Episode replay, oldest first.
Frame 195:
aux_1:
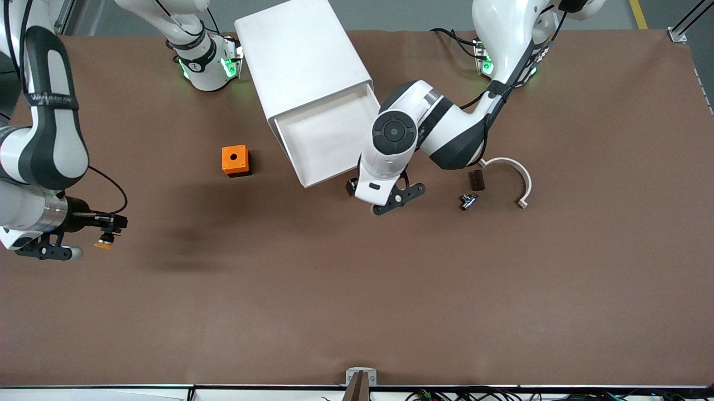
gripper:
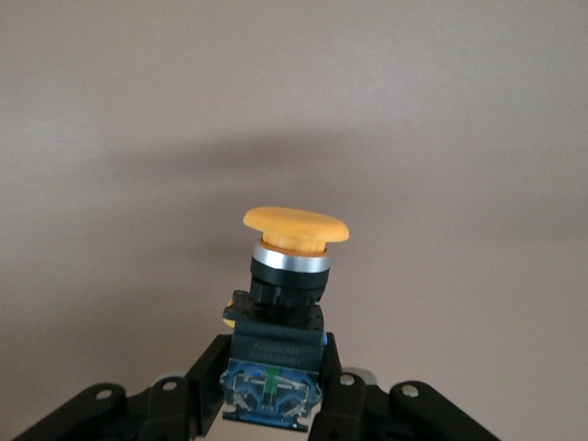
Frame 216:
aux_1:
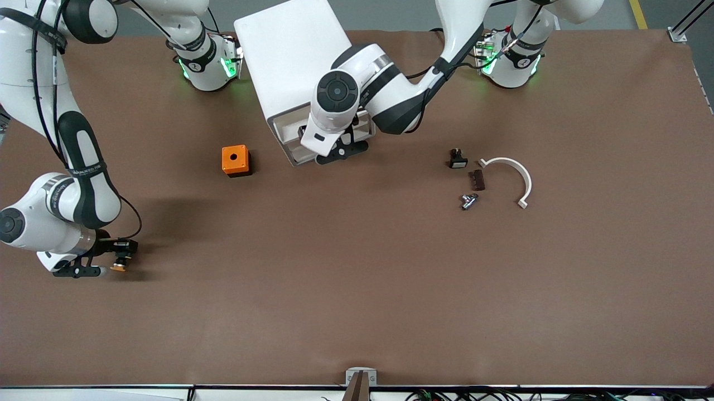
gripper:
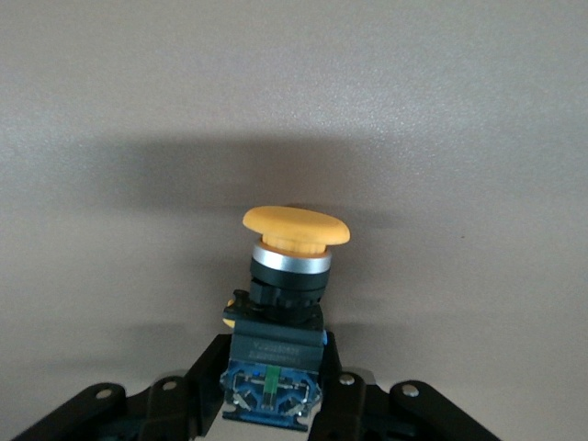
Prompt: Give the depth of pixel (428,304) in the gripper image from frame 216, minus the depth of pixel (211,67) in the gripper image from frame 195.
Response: -5.9 inches

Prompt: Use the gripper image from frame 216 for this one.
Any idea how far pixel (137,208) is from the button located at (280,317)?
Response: 3.0 inches

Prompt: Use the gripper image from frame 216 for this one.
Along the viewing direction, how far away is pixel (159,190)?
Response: 5.9 inches

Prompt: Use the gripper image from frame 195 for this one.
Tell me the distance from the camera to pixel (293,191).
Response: 13.1 inches

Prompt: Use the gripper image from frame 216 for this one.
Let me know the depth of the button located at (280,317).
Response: 5.3 inches

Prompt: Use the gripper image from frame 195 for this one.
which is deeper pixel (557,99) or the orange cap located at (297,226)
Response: Pixel (557,99)

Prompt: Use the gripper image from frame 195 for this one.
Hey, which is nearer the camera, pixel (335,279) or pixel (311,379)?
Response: Pixel (311,379)

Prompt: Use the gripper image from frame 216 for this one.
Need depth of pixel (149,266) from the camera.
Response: 6.2 inches

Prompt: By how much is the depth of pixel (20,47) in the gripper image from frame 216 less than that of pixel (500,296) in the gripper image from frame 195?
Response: 8.4 inches

